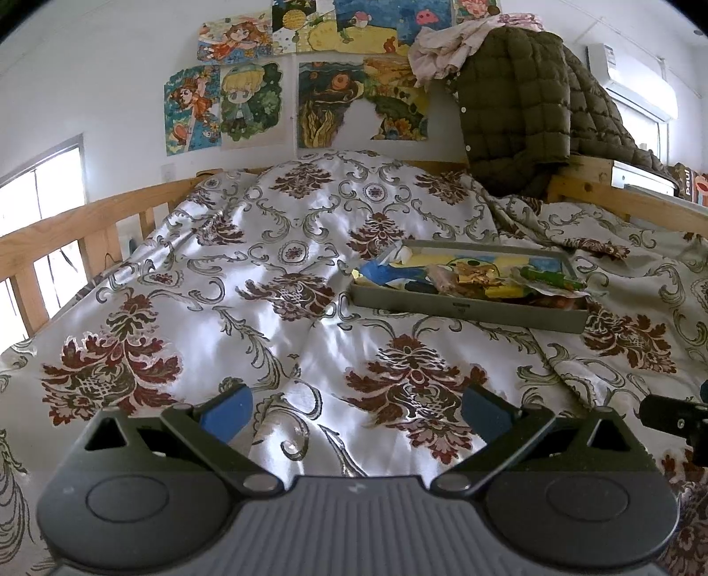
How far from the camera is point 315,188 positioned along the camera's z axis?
31.36 inches

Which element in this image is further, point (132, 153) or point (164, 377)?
point (132, 153)

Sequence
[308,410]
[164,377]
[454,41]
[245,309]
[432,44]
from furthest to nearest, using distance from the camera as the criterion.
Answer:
[432,44] > [454,41] > [245,309] > [164,377] > [308,410]

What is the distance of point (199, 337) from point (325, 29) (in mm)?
1303

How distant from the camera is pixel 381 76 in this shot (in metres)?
1.078

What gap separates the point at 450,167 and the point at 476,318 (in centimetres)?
98.9

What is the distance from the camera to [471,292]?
436 mm

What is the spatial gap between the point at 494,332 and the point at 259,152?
113.9cm

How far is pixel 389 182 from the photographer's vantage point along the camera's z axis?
2.785 feet

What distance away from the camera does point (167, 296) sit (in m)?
0.336

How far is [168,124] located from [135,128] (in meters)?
0.171

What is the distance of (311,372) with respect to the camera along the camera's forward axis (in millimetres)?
322

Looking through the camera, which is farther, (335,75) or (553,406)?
(335,75)

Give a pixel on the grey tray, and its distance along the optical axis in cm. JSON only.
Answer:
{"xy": [465, 308], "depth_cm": 43.0}

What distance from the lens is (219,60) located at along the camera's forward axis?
945mm

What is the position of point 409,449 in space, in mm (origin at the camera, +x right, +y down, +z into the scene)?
(38, 108, 231)

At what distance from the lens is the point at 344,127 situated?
1.159 metres

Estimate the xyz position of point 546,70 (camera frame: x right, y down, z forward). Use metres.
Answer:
(0.552, -0.697, 0.655)
